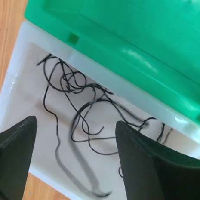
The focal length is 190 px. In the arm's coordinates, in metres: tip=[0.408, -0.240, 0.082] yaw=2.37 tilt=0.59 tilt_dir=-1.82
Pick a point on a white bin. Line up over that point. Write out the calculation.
White bin: at (20, 79)
Going straight down, the gripper lands at: (94, 96)
Offset right in the image ~ -0.040 m
Offset up in the image ~ 0.034 m
Image right, in the arm's axes = (cos(yaw), sin(yaw)) = (cos(2.37), sin(2.37)) = (-0.717, 0.697)
Image up, in the arm's axes = (-sin(yaw), cos(yaw)) = (-0.697, -0.717)
Move = offset right * image right + offset up * image up = -0.040 * (-0.717, 0.697) + 0.034 * (-0.697, -0.717) = (0.005, -0.052) m
Goal = tip + move = (0.408, -0.240) + (0.005, -0.052) = (0.413, -0.292) m
Length of the move = sqrt(0.005**2 + (-0.052)**2) = 0.052 m
Lined up already (within 0.02 m)? 0.052 >= 0.02, so no
